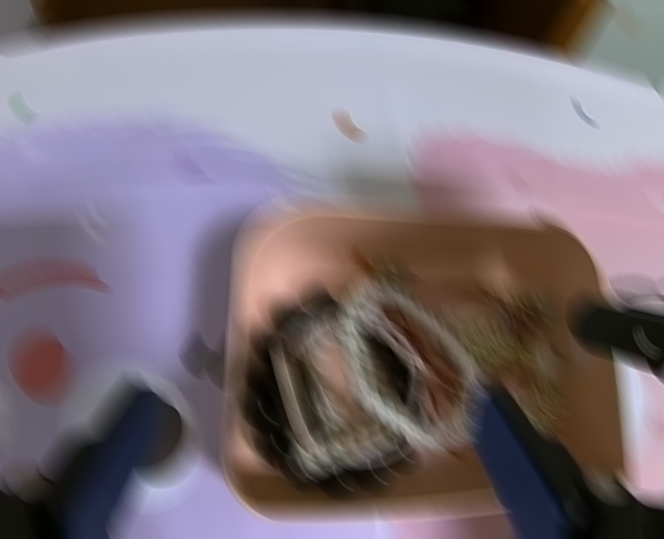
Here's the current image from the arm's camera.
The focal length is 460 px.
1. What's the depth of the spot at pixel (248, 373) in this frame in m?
0.198
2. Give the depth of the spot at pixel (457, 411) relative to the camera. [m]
0.210
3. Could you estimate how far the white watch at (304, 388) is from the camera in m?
0.188
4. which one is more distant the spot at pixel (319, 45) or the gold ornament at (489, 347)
spot at pixel (319, 45)
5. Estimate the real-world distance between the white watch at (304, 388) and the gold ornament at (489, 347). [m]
0.098
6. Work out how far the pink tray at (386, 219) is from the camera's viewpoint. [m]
0.207
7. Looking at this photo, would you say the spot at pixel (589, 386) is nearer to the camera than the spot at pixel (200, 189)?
Yep
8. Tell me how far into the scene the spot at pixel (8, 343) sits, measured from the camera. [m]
0.194
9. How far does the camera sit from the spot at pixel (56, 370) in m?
0.194
